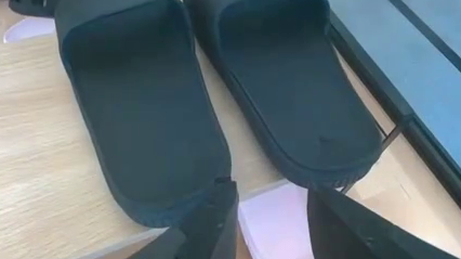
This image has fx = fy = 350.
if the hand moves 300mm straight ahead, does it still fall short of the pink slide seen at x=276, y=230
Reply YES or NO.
NO

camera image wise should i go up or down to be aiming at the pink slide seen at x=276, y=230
down

